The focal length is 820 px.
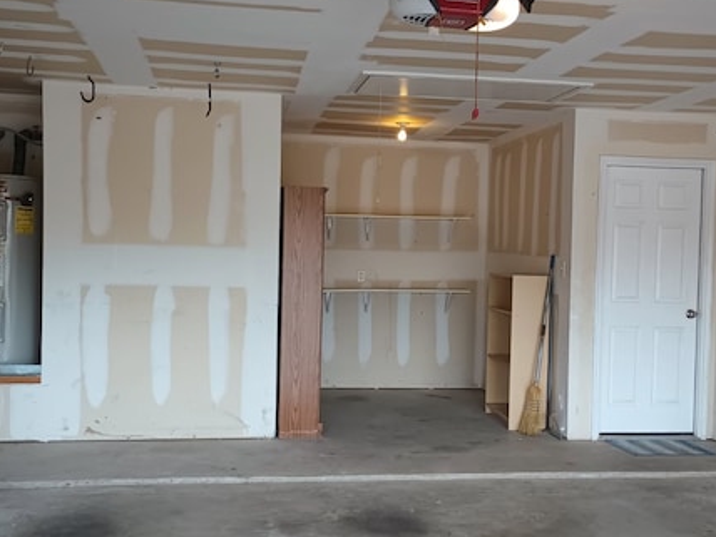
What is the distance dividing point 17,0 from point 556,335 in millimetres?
4234

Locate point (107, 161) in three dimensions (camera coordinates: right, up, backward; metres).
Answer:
(-1.67, 0.72, -5.54)

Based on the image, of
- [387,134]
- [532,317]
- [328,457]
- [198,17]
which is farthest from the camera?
[387,134]

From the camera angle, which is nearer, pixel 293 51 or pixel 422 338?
pixel 293 51

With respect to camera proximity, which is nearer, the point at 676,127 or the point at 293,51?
the point at 293,51

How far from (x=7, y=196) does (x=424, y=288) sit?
3.92 meters

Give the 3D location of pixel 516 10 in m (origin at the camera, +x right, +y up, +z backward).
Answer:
(0.57, 0.92, -2.95)

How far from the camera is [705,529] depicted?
4.12 m

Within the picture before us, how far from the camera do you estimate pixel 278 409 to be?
5790 millimetres

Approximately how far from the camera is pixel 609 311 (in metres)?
5.94

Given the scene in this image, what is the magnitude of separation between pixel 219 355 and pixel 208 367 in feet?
0.37

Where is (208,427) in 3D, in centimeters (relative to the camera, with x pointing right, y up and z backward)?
(-103, -110, -570)

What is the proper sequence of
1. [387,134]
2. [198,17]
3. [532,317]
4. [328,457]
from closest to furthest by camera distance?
[198,17] → [328,457] → [532,317] → [387,134]

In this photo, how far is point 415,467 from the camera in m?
5.05

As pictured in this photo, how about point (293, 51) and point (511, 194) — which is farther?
point (511, 194)

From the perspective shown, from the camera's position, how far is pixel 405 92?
17.8 feet

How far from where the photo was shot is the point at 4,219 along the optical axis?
555cm

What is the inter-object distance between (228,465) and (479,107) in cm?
305

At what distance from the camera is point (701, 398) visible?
5994mm

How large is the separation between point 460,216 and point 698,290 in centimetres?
256

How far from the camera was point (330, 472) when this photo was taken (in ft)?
16.0

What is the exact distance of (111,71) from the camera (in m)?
5.06

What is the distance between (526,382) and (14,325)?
3698mm
